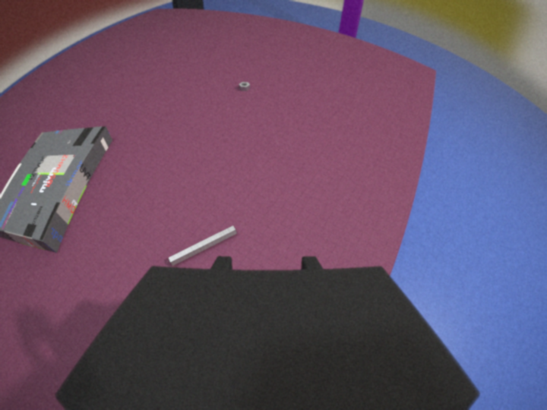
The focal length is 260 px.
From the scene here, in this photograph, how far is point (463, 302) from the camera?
85.0 cm

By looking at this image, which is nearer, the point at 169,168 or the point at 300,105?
the point at 169,168

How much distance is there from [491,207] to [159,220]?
1.66 metres

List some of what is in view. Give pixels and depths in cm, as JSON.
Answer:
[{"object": "nut", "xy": [244, 86], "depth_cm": 39.1}, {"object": "box", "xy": [50, 185], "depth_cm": 23.7}]

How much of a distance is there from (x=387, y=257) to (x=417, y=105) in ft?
1.11

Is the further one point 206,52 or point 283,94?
point 206,52

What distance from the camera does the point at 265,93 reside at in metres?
0.40

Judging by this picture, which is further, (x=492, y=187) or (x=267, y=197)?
(x=492, y=187)

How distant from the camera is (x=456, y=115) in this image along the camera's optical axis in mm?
1693

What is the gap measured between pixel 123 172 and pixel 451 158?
1.71 m

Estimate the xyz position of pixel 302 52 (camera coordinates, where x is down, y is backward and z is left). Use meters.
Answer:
(-0.342, -0.513, -0.065)

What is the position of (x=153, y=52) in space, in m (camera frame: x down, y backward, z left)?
(-0.369, -0.513, 0.292)

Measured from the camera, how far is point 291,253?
23.9cm

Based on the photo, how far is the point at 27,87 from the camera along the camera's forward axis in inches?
18.70

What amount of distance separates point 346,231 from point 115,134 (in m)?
0.35

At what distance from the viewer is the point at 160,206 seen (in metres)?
0.26

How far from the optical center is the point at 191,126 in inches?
13.40

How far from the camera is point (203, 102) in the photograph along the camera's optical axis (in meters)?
0.38
